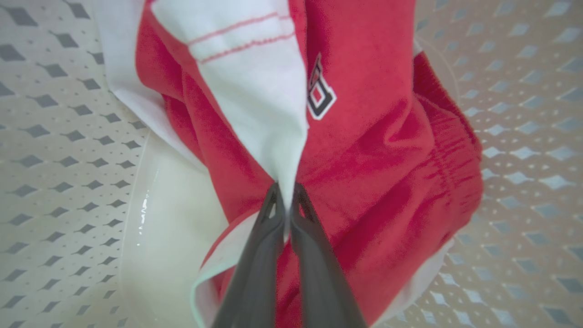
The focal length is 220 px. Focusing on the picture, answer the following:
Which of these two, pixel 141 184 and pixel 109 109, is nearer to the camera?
pixel 109 109

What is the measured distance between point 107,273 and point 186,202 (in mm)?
73

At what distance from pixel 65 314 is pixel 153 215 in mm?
77

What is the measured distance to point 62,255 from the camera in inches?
4.87

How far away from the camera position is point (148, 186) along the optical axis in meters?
0.156

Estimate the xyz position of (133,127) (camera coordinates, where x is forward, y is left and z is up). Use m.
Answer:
(0.145, 0.105, 0.021)

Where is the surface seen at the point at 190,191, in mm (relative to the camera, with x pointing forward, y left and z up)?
(159, 73, -23)

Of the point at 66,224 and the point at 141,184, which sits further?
the point at 141,184

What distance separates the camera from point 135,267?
0.153 meters

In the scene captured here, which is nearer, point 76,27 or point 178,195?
point 76,27

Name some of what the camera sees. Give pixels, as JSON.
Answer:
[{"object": "clothing", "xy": [373, 137]}]

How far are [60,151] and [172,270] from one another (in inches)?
3.97

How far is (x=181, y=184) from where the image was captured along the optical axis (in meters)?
0.159

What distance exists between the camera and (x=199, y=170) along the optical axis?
16.1cm

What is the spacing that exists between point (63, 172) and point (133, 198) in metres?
0.047

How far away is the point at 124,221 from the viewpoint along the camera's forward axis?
0.152m

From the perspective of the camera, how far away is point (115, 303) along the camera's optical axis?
0.150m

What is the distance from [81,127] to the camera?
0.114m
